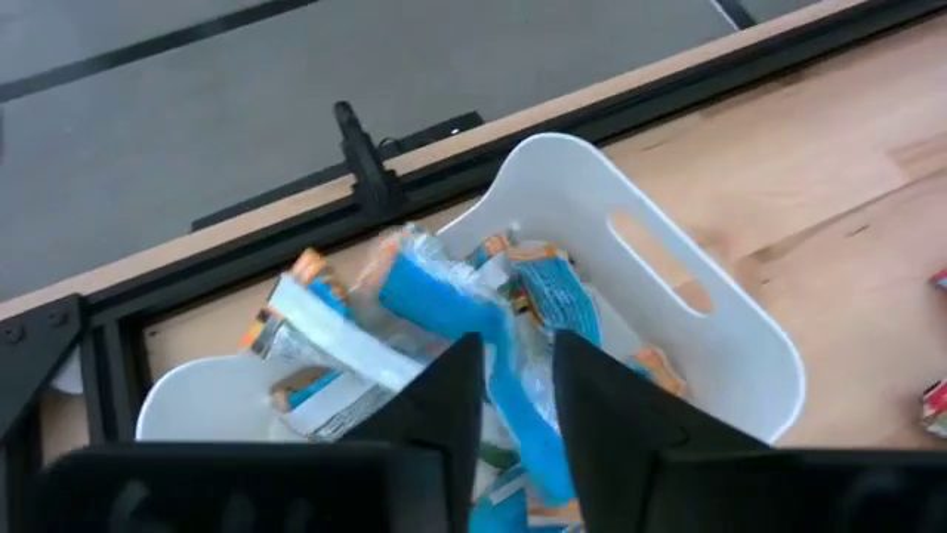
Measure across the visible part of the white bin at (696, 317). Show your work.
Real size ≈ 13.4 cm
Edge pixels: (493, 183), (803, 373)
Size in pixels = √((803 − 493)² + (373 − 183)²) = 364 px
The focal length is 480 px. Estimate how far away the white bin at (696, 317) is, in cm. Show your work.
Depth = focal length × real size ÷ size in pixels = 480 × 13.4 ÷ 364 = 17.7 cm
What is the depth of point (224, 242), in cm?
26.4
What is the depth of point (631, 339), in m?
0.244
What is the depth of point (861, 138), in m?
0.300
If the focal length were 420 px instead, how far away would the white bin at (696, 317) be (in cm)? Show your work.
Depth = focal length × real size ÷ size in pixels = 420 × 13.4 ÷ 364 = 15.5 cm
